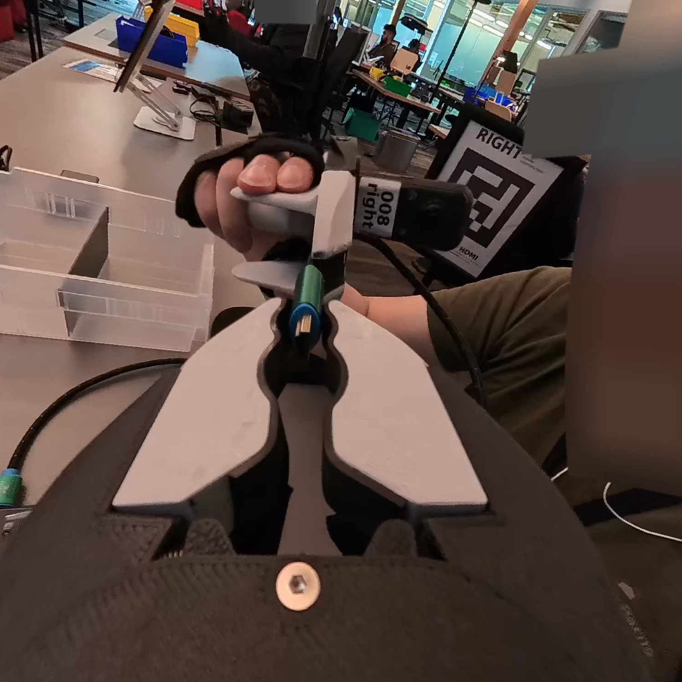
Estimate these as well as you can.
What depth does the camera see the spot at 75,485 at?
A) 6.4cm B) 13.0cm
A) 6.4cm
Depth to the spot at 107,35, please.
A) 161.7cm B) 227.9cm
A) 161.7cm
What's the spatial distance between the patterned sign located at 493,194 and the green HDMI plug located at 309,287?
A) 342.9cm B) 127.8cm C) 78.0cm D) 209.3cm
C) 78.0cm
quick q: the green HDMI plug located at 309,287 farther from cam than the patterned sign located at 493,194?
A) Yes B) No
B) No
Which sits further from the lens, the spot at 508,417 or the spot at 271,133?
A) the spot at 508,417 B) the spot at 271,133
A) the spot at 508,417
